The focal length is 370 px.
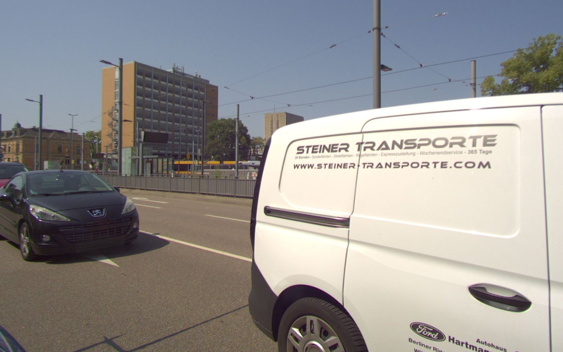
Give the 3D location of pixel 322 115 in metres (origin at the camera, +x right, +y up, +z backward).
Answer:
(0.27, 0.38, -2.38)

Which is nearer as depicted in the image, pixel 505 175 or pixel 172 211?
pixel 505 175

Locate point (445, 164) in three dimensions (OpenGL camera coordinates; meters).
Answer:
(0.81, 0.06, -1.77)

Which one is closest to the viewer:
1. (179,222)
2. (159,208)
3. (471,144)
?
(471,144)

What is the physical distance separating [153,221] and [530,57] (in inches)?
395

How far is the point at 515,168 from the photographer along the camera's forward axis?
1.51m

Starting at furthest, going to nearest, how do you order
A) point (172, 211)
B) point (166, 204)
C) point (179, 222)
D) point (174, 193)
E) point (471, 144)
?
1. point (174, 193)
2. point (166, 204)
3. point (172, 211)
4. point (179, 222)
5. point (471, 144)

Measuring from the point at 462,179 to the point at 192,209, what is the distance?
522 inches

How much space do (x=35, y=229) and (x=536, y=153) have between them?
21.1 ft

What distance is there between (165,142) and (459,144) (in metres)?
24.1

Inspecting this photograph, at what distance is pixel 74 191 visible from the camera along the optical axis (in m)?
7.74

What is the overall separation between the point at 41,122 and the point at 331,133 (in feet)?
150

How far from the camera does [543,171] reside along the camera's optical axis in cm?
147

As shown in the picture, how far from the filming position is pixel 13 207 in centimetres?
622

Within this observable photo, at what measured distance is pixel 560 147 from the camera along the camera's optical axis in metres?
1.43

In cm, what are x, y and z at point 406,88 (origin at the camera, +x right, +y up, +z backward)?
(66, 45, -189)

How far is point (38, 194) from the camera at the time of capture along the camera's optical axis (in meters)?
6.25

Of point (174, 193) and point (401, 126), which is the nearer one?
point (401, 126)

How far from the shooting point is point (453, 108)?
1.73 metres

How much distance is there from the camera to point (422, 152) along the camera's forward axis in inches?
66.3

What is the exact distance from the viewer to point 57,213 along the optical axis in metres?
5.99

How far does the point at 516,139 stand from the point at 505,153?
0.07 metres
